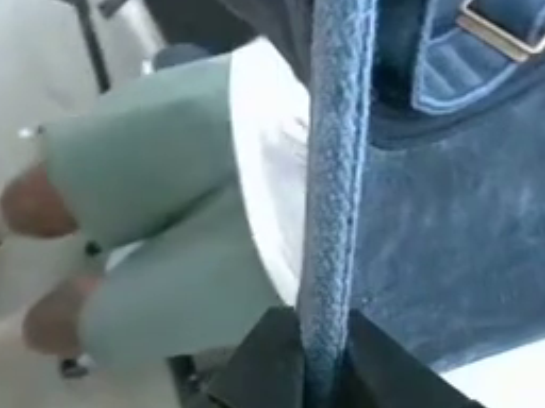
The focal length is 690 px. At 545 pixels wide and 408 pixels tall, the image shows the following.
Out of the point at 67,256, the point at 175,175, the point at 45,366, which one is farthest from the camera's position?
the point at 67,256

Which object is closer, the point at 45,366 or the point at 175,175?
the point at 175,175

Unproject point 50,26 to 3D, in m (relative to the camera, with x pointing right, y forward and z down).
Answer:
(-0.670, 2.068, -0.533)

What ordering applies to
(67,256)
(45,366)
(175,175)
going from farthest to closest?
(67,256) > (45,366) > (175,175)

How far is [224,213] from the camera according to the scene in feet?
2.974

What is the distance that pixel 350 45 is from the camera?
0.253 feet

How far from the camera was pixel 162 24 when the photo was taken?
2532mm

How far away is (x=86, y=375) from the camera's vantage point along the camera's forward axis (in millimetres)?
1649

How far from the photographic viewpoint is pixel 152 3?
8.301ft

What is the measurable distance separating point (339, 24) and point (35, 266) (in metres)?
1.683

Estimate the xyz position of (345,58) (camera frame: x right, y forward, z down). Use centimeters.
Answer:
(0.8, 7.7, -1.6)

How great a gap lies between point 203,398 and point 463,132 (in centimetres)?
11.4

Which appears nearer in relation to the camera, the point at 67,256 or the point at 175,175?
the point at 175,175

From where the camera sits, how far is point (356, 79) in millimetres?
79

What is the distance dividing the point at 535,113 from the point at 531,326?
5.7cm

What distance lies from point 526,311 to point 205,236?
2.468ft

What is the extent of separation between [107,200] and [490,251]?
0.831 m

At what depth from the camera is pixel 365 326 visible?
9.6 centimetres

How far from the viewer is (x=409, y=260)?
17.2 cm

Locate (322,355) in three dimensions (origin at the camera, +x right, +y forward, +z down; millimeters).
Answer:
(6, 89, 20)

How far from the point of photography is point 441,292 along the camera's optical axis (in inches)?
6.98
